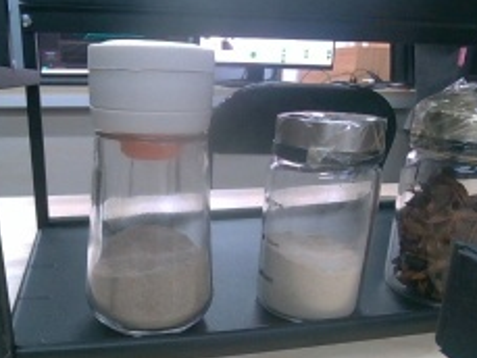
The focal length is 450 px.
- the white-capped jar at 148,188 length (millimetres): 155
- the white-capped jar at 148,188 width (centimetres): 6
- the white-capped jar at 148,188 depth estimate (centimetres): 23
